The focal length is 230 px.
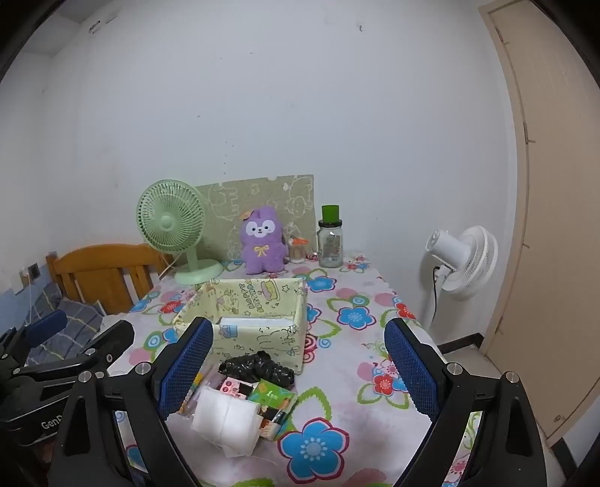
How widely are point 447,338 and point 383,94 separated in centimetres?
125.8

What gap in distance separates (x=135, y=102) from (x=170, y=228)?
60.4cm

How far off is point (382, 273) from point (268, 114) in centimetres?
71.9

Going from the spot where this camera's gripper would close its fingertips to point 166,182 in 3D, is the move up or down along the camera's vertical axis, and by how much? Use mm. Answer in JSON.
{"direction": "up", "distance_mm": 230}

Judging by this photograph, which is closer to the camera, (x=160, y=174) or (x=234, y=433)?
(x=234, y=433)

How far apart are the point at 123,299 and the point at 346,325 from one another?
983mm

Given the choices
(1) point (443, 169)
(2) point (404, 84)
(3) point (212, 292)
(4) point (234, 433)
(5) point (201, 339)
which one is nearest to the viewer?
(5) point (201, 339)

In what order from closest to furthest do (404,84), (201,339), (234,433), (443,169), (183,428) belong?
1. (201,339)
2. (234,433)
3. (183,428)
4. (404,84)
5. (443,169)

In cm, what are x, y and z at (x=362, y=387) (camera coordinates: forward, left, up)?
(28.7, -9.2, -19.0)

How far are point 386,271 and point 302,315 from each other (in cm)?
61.9

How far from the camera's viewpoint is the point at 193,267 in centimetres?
69.2

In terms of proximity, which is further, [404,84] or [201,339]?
[404,84]

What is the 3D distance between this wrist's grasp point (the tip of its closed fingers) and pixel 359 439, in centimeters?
21.3

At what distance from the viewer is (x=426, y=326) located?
982 mm

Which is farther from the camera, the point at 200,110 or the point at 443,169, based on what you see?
the point at 443,169

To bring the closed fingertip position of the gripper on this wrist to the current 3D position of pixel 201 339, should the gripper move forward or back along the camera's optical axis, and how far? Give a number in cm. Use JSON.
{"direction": "back", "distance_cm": 3.5}

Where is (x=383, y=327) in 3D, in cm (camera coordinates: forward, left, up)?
(41.2, -16.4, -13.8)

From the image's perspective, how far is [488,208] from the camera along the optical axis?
791mm

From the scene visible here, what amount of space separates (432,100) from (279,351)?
0.986m

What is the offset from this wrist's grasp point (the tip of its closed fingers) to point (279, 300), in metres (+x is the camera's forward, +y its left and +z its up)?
(0.308, 0.038, -0.047)

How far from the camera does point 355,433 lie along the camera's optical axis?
0.216 m

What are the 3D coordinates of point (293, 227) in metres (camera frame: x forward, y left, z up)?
(0.797, 0.019, 0.100)

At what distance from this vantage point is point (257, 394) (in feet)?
0.824

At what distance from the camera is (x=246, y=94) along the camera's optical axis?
0.624 meters

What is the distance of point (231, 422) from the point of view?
0.207m

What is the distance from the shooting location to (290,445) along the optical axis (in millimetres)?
208

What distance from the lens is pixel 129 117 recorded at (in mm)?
595
